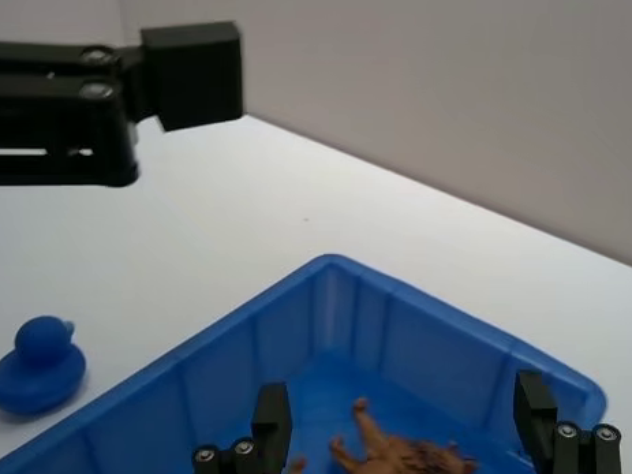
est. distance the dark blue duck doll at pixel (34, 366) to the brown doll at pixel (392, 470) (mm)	206
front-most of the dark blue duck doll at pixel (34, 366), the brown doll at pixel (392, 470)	brown doll
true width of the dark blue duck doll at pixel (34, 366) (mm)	41
